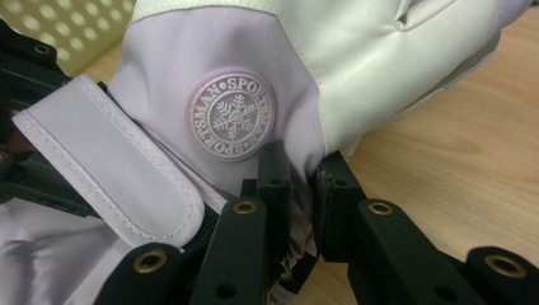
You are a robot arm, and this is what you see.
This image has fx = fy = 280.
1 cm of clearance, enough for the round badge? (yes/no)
No

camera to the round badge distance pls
8.5 cm

